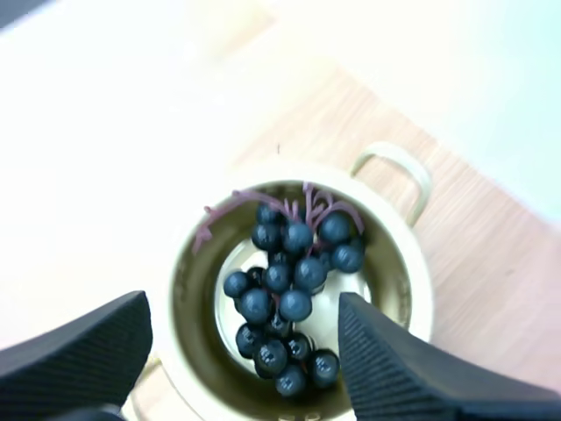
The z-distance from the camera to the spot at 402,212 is 12 in.
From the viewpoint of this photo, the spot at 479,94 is 13 in away.
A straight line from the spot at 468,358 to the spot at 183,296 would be 8 in long.
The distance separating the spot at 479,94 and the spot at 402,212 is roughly 6 in.
